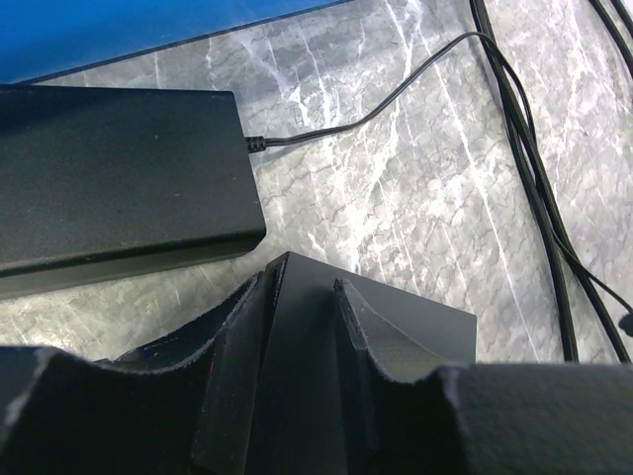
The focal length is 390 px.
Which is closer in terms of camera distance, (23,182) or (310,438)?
(23,182)

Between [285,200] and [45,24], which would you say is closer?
[45,24]

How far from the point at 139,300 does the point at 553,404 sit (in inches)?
5.58

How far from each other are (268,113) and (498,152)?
169 millimetres

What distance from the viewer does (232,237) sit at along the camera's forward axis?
13.0 centimetres

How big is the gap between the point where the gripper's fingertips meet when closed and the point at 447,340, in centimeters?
7.2

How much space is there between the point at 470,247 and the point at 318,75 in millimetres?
132

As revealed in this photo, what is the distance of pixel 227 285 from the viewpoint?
16.0 centimetres

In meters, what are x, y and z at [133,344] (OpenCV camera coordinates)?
(-0.066, 0.038, 0.140)

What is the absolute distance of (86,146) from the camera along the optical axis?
0.381ft

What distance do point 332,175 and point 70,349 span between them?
13.5cm

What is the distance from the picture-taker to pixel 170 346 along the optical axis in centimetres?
8.0

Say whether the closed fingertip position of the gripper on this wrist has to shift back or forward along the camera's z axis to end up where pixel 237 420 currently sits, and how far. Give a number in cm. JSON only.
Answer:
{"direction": "back", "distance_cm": 5.1}

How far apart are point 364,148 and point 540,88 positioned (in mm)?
204

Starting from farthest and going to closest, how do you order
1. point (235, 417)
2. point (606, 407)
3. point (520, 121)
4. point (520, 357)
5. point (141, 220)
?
point (520, 121) → point (520, 357) → point (141, 220) → point (235, 417) → point (606, 407)

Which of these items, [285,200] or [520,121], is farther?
[520,121]

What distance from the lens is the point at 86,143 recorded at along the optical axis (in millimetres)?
116

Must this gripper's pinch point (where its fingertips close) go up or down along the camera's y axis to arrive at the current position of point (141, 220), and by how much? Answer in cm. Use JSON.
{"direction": "up", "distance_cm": 2.4}

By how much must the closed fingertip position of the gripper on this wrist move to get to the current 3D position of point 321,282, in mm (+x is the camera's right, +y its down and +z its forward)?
(9, -1, 1)

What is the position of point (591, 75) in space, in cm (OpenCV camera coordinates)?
(26.4, -15.7, 36.6)

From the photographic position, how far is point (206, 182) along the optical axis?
130 millimetres

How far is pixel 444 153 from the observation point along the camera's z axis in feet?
0.79

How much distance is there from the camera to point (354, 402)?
0.08 meters

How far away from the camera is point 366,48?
9.29 inches

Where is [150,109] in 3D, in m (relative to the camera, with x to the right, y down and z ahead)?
(-0.055, -0.043, 0.128)

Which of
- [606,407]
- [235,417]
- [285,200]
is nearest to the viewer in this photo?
[606,407]

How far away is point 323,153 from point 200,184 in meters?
0.09
